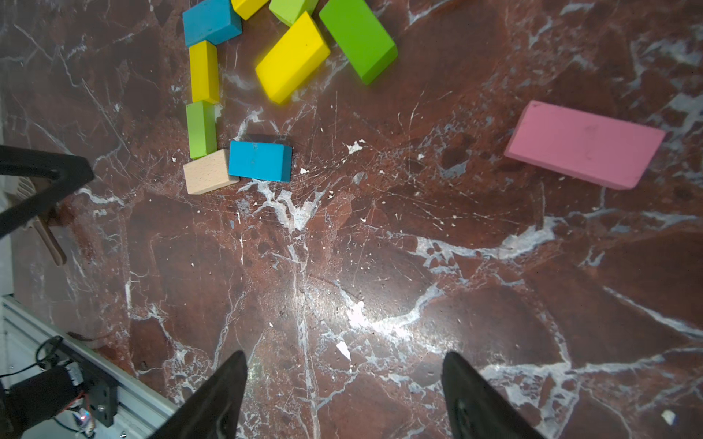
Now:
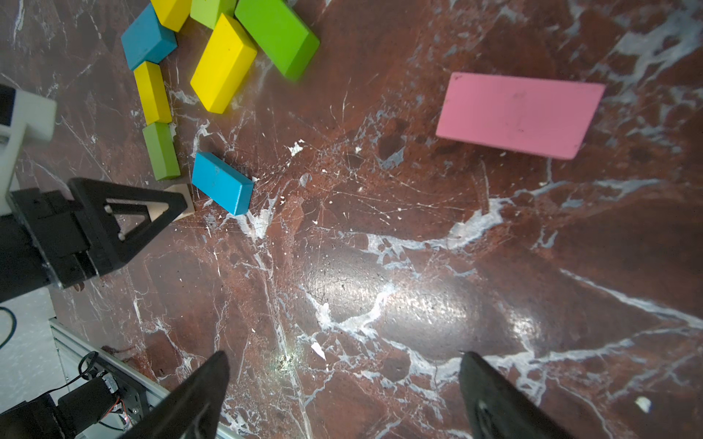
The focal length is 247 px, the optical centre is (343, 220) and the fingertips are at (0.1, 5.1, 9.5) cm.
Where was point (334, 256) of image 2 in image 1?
[378, 255]
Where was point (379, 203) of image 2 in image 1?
[434, 208]
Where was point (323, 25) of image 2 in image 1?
[403, 40]
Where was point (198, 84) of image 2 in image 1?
[264, 71]
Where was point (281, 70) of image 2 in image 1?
[359, 72]
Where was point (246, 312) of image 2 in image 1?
[266, 305]
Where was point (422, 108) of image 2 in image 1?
[491, 128]
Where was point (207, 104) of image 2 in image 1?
[271, 91]
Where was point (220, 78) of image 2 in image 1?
[290, 69]
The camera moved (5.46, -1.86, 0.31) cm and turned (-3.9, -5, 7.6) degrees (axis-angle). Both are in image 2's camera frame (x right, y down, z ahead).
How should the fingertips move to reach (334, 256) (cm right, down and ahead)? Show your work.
In image 1: (378, 255)
Lens distortion: small
With the camera's turn undone = (378, 255) rotated by (3.9, 5, -7.6) degrees = (403, 232)
Shift in x = 403 − 334 = 69 px
Pixels from centre = 403 − 343 = 60 px
Depth = (focal length × move right − pixels from centre × move ahead) ÷ shift = (247 × 5.46 − 60 × 0.31) ÷ 69 = (1348.62 − 18.6) ÷ 69 = 1330.02 ÷ 69 = 19.3 cm
Right of the camera ≈ -0.7 cm
Down from the camera ≈ 2.6 cm
Offset = (right, down, depth) − fingertips = (-0.7, 2.6, 19.3) − (0.1, 5.1, 9.5) = (-0.8, -2.5, 9.8) cm
Would closing now pinch that exact spot? no
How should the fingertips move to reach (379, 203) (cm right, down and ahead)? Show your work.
In image 1: (434, 208)
Lens distortion: small
With the camera's turn undone = (434, 208) rotated by (3.9, 5, -7.6) degrees = (456, 176)
Shift in x = 456 − 379 = 77 px
Pixels from centre = 456 − 343 = 113 px
Depth = (focal length × move right − pixels from centre × move ahead) ÷ shift = (247 × 5.46 − 113 × 0.31) ÷ 77 = (1348.62 − 35.03) ÷ 77 = 1313.59 ÷ 77 = 17.1 cm
Right of the camera = (x − centre x) × depth ÷ focal length = (379 − 343) × 17.1 ÷ 247 = 2.5 cm
Down from the camera = (y − centre y) × depth ÷ focal length = (203 − 220) × 17.1 ÷ 247 = -1.2 cm
Offset = (right, down, depth) − fingertips = (2.5, -1.2, 17.1) − (0.1, 5.1, 9.5) = (2.4, -6.3, 7.6) cm
Would closing now pinch that exact spot? no
